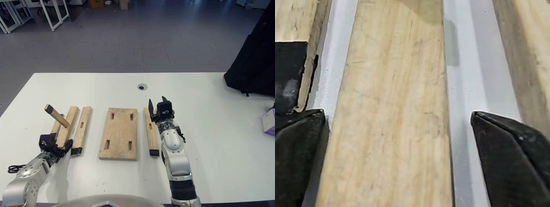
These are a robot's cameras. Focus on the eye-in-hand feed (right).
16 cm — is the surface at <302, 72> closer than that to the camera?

yes

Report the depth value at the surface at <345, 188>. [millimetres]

70 mm

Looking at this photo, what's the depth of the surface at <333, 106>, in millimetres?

103 mm

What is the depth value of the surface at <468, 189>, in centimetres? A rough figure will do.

9 cm

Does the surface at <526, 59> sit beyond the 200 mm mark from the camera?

no

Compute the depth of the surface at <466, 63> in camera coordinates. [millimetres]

115 mm

